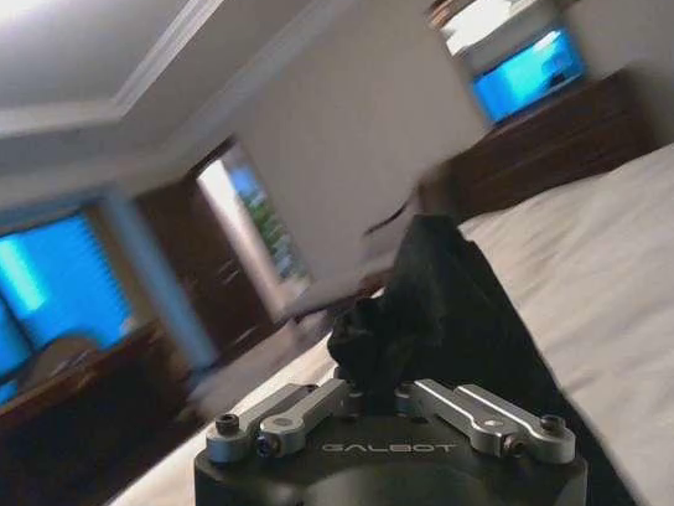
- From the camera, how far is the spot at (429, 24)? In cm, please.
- approx. 351.1 cm
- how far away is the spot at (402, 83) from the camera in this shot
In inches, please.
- approx. 148.9 in
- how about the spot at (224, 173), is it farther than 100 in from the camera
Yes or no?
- yes
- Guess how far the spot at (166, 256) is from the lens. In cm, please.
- approx. 496.5 cm
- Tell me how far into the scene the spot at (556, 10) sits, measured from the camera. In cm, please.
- approx. 304.0 cm
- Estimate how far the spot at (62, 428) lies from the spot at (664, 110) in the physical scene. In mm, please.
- approx. 4319 mm
